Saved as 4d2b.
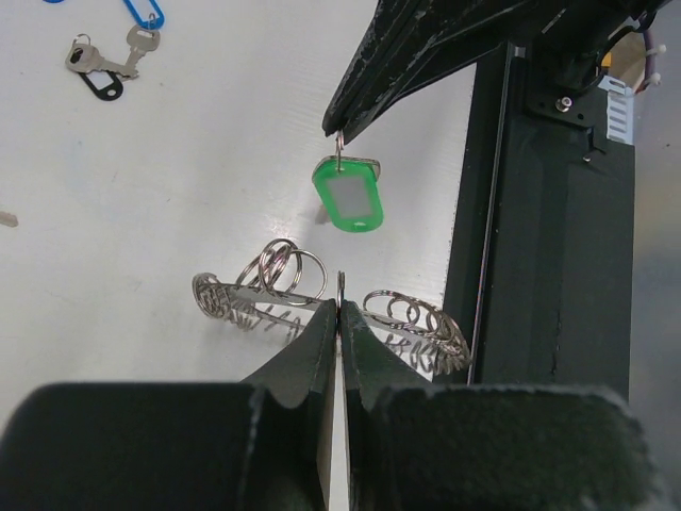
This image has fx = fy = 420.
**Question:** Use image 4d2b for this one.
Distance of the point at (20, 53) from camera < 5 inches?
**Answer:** no

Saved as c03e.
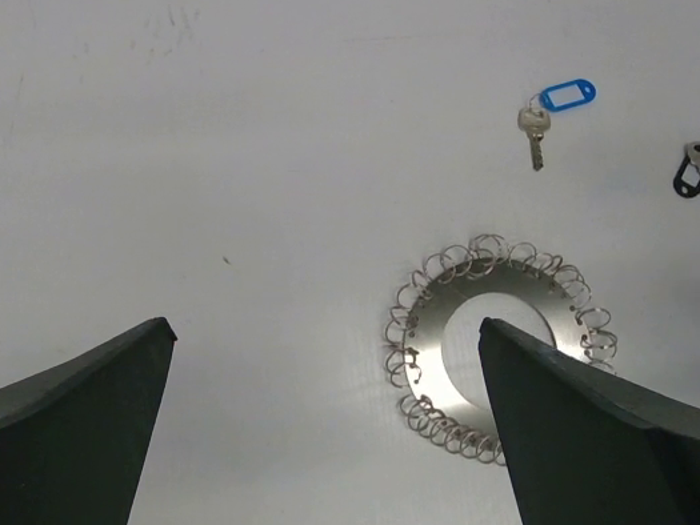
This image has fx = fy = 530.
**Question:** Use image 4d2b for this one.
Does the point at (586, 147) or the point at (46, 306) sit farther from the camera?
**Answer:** Probably the point at (586, 147).

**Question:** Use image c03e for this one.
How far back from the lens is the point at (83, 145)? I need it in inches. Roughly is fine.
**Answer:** That's 15 inches.

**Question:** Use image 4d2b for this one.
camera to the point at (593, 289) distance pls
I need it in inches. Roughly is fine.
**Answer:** 14 inches, roughly.

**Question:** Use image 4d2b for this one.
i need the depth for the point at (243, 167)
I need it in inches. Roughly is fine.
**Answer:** Around 13 inches.

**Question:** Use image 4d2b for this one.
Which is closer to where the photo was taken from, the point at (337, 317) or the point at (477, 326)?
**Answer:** Should be the point at (337, 317).

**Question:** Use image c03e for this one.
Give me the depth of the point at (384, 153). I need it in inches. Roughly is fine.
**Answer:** The depth is 16 inches.

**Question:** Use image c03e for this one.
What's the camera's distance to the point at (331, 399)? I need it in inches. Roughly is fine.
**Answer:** It's 14 inches away.

